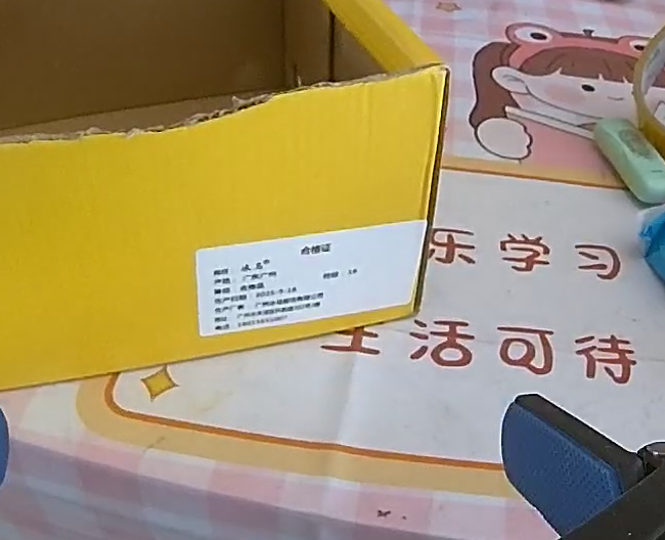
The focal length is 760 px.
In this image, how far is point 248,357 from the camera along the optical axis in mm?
307

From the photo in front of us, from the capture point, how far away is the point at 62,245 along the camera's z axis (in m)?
0.244

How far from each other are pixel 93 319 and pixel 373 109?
0.413 ft

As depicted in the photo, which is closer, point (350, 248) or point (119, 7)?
point (350, 248)

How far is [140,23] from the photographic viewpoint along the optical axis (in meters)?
0.414

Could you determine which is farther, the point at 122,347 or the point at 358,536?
the point at 122,347

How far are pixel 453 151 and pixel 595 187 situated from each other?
83mm

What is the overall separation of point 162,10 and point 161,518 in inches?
11.18

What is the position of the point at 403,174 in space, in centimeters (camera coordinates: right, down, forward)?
(2.6, -3.4, 27.4)

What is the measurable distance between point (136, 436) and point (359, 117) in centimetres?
14.2

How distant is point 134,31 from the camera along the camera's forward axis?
41.5 centimetres

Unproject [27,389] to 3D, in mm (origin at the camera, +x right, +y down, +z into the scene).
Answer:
(-120, 49, 284)

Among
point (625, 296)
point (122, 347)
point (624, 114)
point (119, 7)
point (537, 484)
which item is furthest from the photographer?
point (624, 114)

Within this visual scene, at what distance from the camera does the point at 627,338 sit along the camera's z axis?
0.321 meters

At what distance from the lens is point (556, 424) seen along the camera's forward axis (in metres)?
0.126

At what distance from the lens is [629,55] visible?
540 mm

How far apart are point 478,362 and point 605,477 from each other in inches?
8.00

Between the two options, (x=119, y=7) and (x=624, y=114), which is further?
(x=624, y=114)

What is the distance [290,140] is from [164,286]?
0.234ft

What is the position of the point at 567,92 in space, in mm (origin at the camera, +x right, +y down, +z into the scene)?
(160, -117, 488)

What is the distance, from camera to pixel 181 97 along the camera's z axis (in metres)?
0.455

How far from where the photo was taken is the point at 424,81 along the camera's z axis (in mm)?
250

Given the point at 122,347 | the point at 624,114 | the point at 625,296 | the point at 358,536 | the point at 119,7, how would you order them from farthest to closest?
the point at 624,114
the point at 119,7
the point at 625,296
the point at 122,347
the point at 358,536
